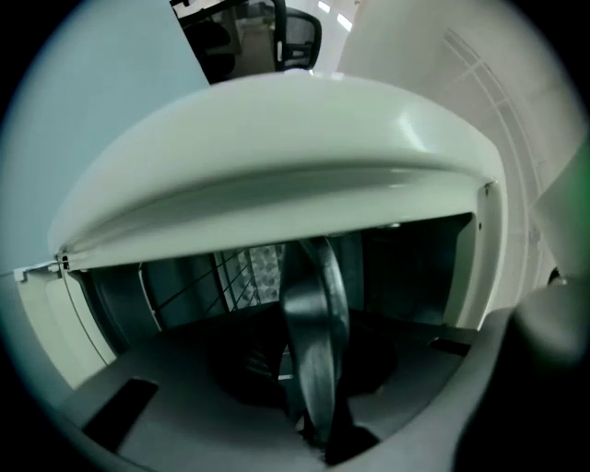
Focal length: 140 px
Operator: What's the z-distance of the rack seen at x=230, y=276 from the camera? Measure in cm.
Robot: 25 centimetres from the camera.
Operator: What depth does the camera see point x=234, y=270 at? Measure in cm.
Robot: That's 25 centimetres.
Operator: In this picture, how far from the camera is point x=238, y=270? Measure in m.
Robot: Roughly 0.25 metres from the viewpoint.
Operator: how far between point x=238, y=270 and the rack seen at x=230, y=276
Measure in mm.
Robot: ~18 millimetres
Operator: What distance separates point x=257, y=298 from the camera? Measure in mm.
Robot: Around 266 millimetres.
